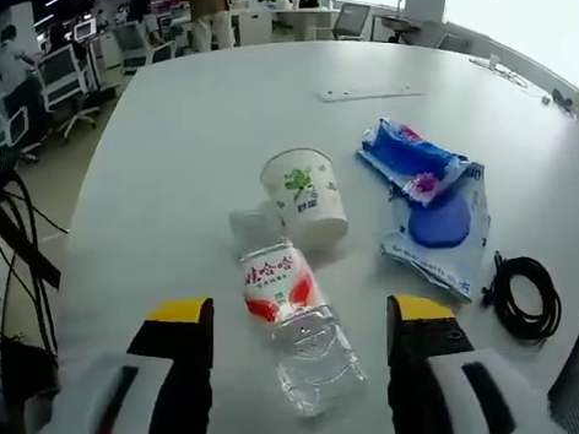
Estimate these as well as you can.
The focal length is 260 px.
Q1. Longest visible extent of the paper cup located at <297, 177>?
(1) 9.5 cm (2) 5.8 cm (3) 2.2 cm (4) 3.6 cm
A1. (1)

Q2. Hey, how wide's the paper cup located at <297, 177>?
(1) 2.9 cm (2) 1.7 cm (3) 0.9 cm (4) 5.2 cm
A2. (4)

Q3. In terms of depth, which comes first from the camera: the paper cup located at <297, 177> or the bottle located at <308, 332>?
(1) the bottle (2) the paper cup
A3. (1)

